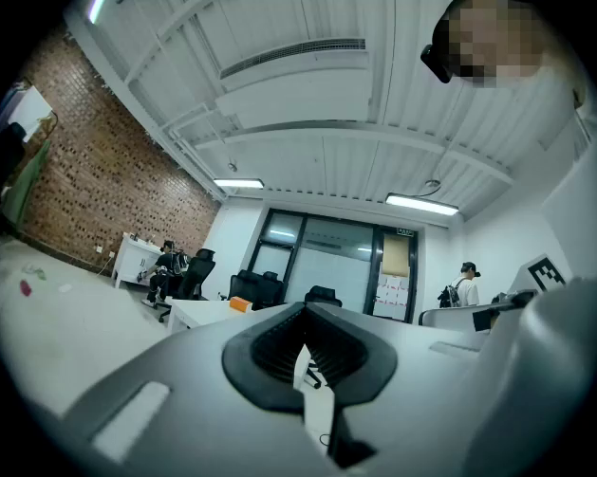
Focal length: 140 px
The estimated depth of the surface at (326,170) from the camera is 2.21 m.
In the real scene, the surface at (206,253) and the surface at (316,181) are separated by 2.18 m, point to point.
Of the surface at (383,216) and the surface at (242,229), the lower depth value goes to the surface at (383,216).
